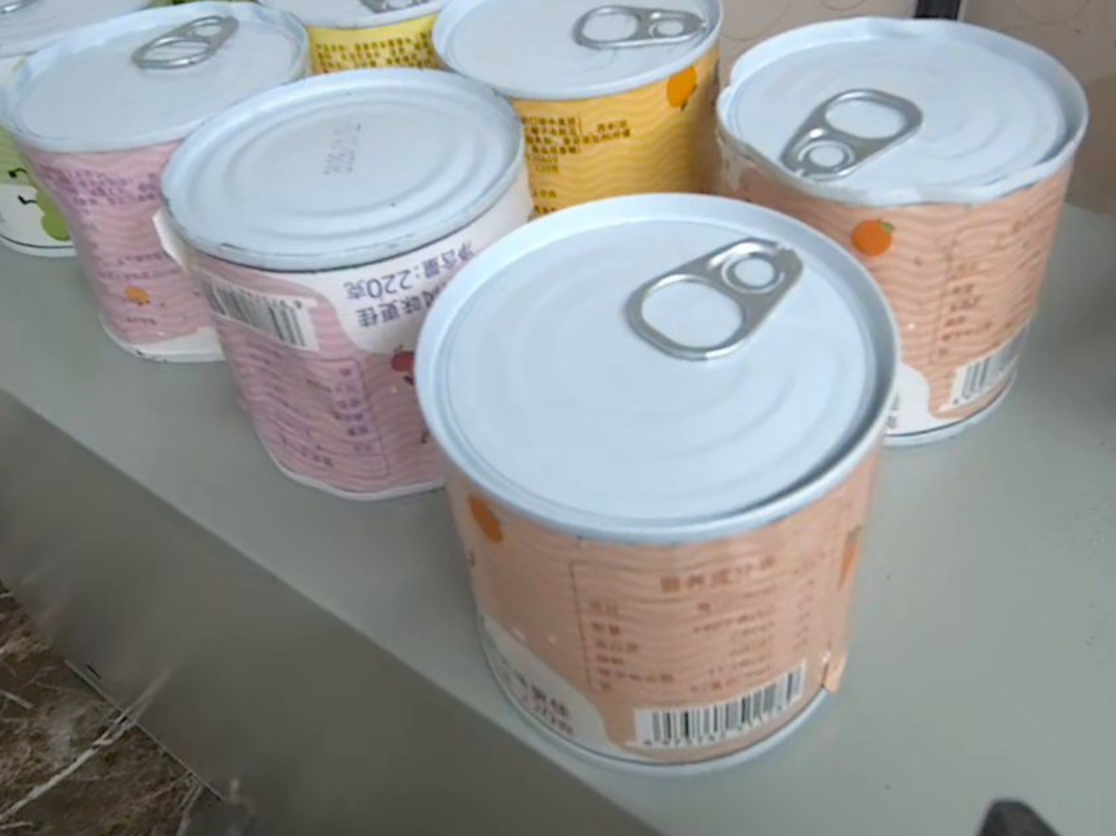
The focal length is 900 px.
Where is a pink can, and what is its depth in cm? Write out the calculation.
Location: (346, 188)
Opposite edges: (264, 445), (386, 69)
Span in pixels = sqrt((386 - 264)^2 + (445 - 69)^2) = 395 px
Real span: about 8.6 cm
Distance = focal length * real span / span in pixels = 900 * 8.6 / 395 = 19.6 cm
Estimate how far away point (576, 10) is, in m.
0.239
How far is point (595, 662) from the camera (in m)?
0.137
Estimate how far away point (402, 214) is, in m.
0.174
